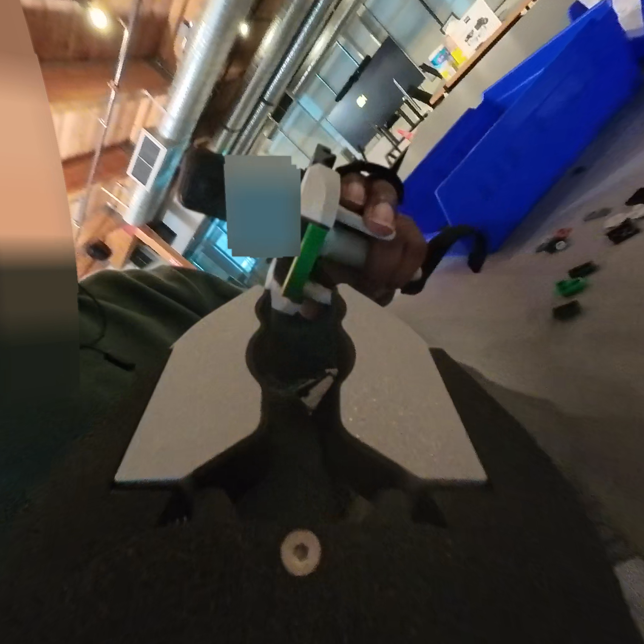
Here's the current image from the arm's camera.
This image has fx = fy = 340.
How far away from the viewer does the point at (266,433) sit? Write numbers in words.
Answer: Seventy-four millimetres.
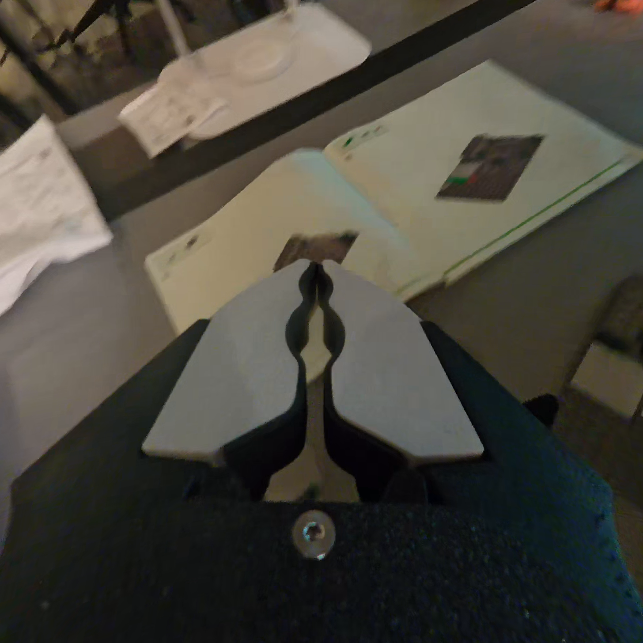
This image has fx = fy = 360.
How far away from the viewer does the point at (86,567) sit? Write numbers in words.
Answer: Forty-nine millimetres.
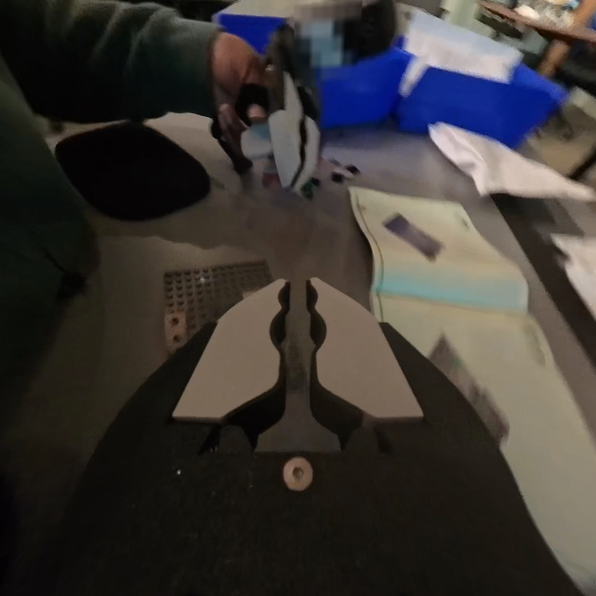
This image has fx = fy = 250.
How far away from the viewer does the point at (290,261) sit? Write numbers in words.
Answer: Two hundred sixty-six millimetres.
